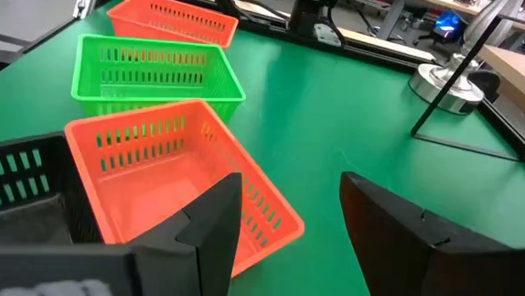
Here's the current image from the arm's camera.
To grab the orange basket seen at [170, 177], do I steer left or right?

left

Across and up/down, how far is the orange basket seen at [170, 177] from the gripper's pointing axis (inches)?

3.6 to the left, 2.9 down

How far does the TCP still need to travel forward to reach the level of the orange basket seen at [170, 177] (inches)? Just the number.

5.4

